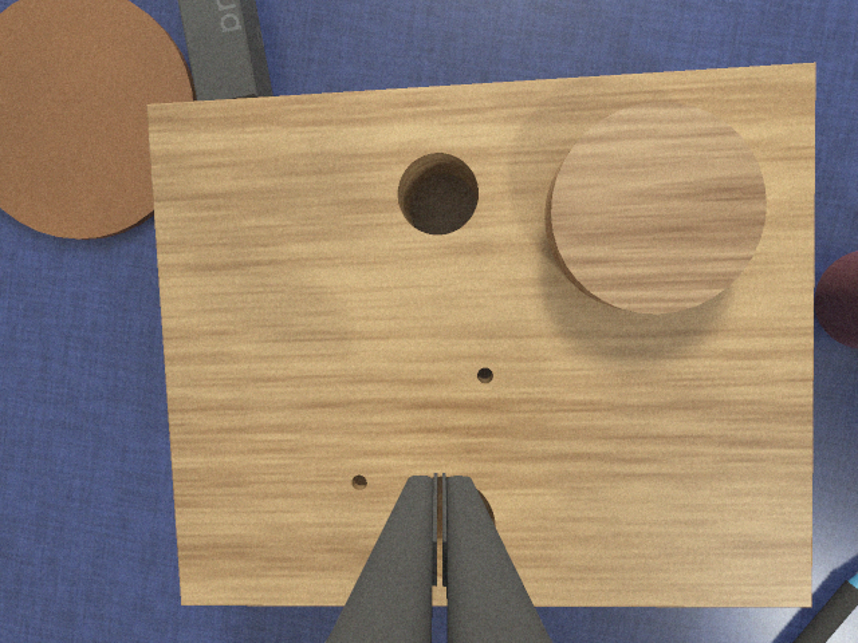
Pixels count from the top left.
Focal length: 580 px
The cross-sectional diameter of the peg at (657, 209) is 4.9 centimeters.
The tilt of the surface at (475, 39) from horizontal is 0°.
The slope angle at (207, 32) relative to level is 0°.
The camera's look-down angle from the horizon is 84°.
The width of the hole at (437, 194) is 2.1 centimeters.
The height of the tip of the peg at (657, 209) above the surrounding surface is 1.2 centimeters.
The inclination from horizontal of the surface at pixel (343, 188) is 0°.
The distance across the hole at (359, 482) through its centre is 0.4 centimeters.
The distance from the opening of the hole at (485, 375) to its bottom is 0.8 centimeters.
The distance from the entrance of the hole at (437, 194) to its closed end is 3.1 centimeters.
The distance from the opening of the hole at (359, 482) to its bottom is 0.3 centimeters.
